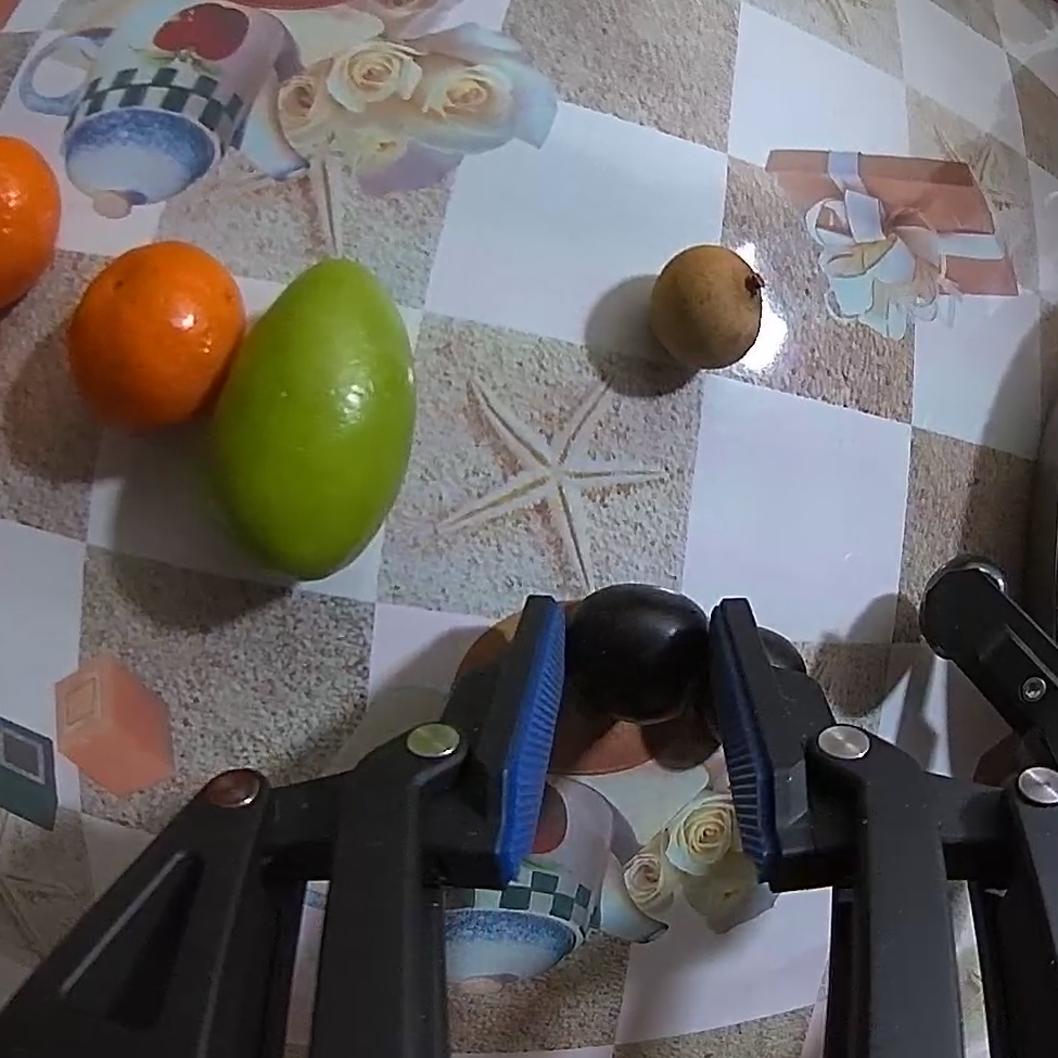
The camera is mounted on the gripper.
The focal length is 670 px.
true width of the small brown fruit located at column 704, row 309 (m): 0.023
sensor-to-small brown fruit located at column 704, row 309 distance (m): 0.132
